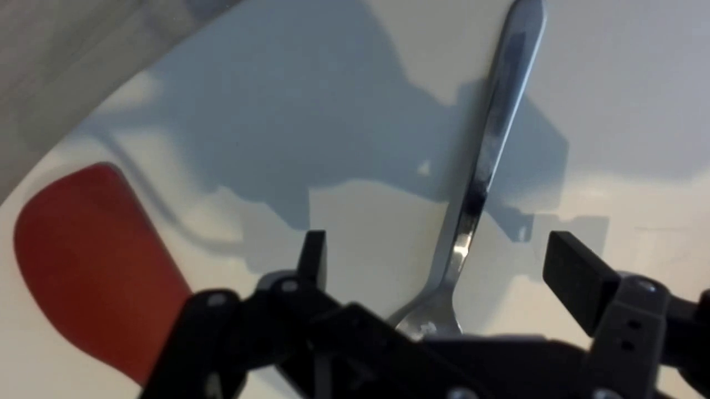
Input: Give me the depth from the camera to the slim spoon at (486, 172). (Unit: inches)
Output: 6.6 inches.
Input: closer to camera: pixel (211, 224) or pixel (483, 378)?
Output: Pixel (483, 378).
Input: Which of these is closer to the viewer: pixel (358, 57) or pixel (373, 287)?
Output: Pixel (358, 57).
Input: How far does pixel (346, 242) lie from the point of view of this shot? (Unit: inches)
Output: 7.2 inches.
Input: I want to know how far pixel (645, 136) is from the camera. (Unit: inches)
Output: 6.4 inches.
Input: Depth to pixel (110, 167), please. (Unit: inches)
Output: 6.8 inches.
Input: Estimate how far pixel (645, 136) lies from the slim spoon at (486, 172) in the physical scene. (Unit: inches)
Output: 2.5 inches.
